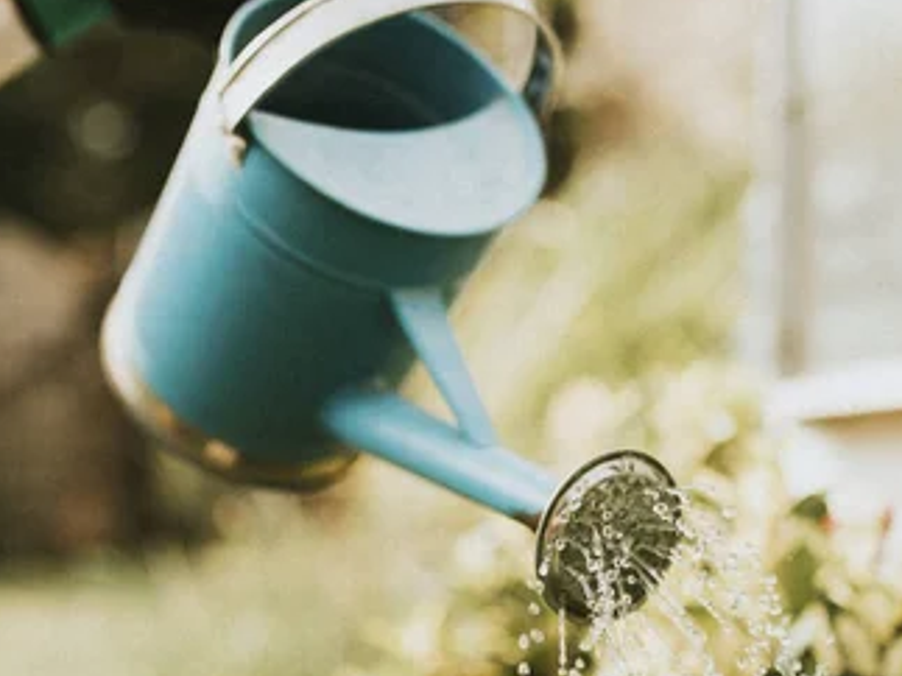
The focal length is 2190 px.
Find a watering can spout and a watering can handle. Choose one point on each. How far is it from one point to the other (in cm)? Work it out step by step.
Watering can spout: at (565, 518), depth ≈ 87.2 cm
Watering can handle: at (370, 12), depth ≈ 91.5 cm
Gap in the image plane ≈ 22.6 cm
Depth gap = 91.5 - 87.2 = 4.3 cm
Total distance = sqrt(gap in the image plane^2 + depth gap^2) = sqrt(22.6^2 + 4.3^2) = 23.0 cm
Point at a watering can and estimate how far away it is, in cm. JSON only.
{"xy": [361, 266], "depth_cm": 97.3}
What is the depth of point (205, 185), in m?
1.012
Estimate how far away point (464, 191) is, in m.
0.996
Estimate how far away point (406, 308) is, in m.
0.979
